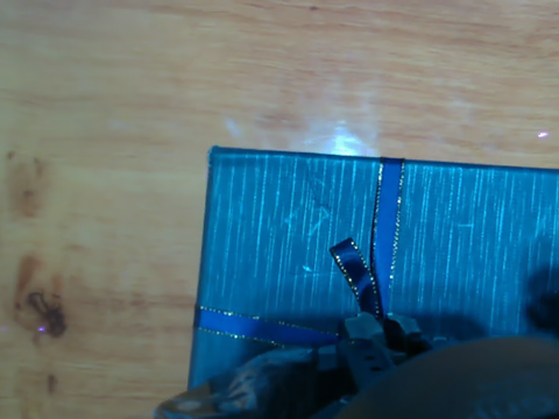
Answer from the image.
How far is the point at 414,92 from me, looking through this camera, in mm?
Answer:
360mm
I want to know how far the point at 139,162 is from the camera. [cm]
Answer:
36.4cm
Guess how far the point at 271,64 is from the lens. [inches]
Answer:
14.4in
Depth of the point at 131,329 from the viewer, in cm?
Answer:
35.6cm
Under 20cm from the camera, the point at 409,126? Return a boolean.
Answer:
false
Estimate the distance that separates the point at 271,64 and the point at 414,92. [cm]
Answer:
9.9cm
